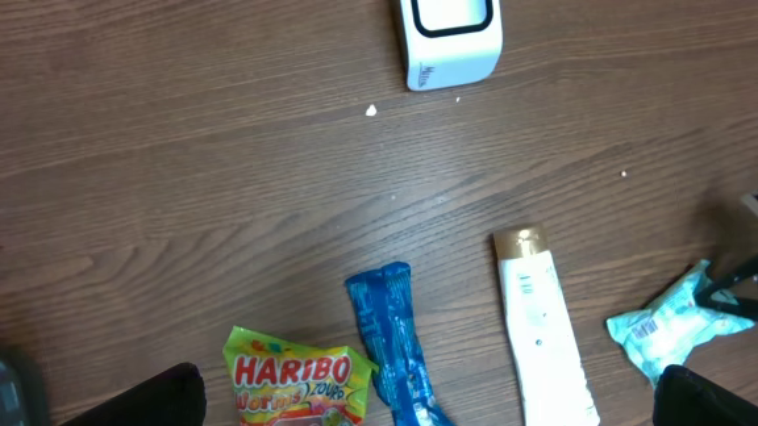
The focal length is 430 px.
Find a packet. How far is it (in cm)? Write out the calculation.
Position in the image: (299, 383)
Edges: (236, 399), (361, 422)
Apparent size = √((361 − 236)² + (422 − 399)²) = 127 px
Real size ≈ 10.9 cm
Distance = focal length × real size / apparent size = 430 × 10.9 / 127 = 36.9 cm
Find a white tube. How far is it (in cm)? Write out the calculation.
Position in the image: (559, 409)
Edges: (511, 341), (570, 323)
Apparent size = √((570 − 511)² + (341 − 323)²) = 62 px
Real size ≈ 5.8 cm
Distance = focal length × real size / apparent size = 430 × 5.8 / 62 = 40.2 cm
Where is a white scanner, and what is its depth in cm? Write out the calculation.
Position in the image: (452, 34)
Edges: (404, 45), (502, 45)
Apparent size = 502 − 404 = 98 px
Real size ≈ 8.9 cm
Distance = focal length × real size / apparent size = 430 × 8.9 / 98 = 39.1 cm
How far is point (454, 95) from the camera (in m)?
0.44
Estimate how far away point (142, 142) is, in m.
0.40
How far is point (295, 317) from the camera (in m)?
0.40
